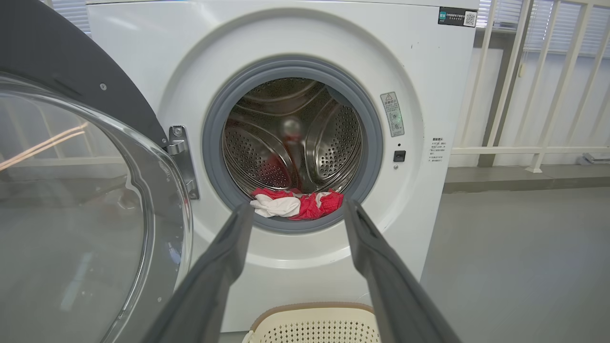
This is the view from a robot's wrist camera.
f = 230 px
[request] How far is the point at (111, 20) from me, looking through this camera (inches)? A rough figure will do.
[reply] 12 in
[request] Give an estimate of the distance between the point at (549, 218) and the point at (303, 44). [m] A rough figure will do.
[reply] 1.35 m
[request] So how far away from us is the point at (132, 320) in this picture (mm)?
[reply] 264 mm
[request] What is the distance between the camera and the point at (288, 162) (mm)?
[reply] 761 mm
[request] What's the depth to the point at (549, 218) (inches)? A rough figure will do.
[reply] 40 in
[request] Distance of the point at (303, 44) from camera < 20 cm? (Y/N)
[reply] N
